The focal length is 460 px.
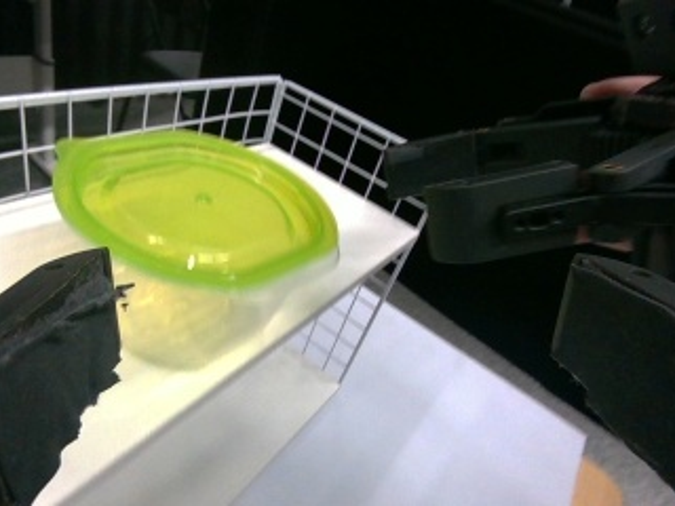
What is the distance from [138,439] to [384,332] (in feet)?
1.383

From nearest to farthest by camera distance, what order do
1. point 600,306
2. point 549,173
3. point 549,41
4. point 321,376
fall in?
point 600,306, point 549,173, point 321,376, point 549,41

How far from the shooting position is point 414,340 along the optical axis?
55.9 cm

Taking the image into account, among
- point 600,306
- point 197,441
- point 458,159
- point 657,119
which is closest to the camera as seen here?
point 600,306

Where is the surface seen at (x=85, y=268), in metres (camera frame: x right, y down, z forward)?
(-0.043, 0.003, 0.075)

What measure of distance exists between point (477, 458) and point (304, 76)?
1076 millimetres

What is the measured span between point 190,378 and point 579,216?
0.146 m

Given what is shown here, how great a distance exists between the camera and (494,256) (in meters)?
0.134

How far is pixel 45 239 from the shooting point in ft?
0.696

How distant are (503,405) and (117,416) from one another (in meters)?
0.461

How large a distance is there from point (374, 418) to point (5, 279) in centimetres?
34.9

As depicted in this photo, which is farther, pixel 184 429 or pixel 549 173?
pixel 184 429

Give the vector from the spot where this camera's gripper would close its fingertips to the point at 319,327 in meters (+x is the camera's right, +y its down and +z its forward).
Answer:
(-0.020, 0.077, 0.405)

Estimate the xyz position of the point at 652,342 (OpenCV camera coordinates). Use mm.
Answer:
(48, 14, 75)

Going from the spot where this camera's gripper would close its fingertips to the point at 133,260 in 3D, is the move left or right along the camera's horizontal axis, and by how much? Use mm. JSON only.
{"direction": "left", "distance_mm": 63}

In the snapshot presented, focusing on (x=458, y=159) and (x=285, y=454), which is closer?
(x=458, y=159)

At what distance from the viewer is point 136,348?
0.176 meters

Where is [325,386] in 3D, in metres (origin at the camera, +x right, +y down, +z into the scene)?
(-0.012, 0.128, 0.438)

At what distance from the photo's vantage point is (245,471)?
1.134ft

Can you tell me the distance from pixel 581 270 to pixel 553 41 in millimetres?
1029

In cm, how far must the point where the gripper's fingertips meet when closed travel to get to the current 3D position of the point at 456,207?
4.2

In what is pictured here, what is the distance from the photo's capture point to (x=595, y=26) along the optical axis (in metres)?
0.905

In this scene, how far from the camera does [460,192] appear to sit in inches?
5.00

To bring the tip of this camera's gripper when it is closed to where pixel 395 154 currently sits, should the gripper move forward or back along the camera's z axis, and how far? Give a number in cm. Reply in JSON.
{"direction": "forward", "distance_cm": 8.7}

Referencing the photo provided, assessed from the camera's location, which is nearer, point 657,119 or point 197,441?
point 657,119

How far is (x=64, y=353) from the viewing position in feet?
0.219

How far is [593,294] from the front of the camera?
85mm
